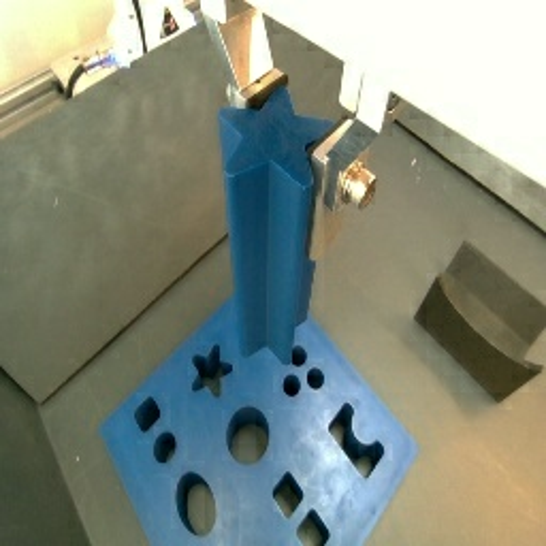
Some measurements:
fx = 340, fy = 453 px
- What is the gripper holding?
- The gripper is holding a tall blue star-shaped block.
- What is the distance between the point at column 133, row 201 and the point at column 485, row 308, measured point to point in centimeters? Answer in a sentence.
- The point at column 485, row 308 lies at a distance from the point at column 133, row 201 of about 47.6cm.
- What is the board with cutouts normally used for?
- It is used for fitting matching shaped pieces into its holes.
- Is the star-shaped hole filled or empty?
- The star-shaped hole is empty.
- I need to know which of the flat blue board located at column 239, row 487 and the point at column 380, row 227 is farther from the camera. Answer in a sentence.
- Of the flat blue board located at column 239, row 487 and the point at column 380, row 227, the more remote from the camera is the point at column 380, row 227.
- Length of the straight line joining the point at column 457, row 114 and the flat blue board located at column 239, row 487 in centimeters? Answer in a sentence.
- The actual distance between the point at column 457, row 114 and the flat blue board located at column 239, row 487 is close to 30.8cm.
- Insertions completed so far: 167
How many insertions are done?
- 167 insertions
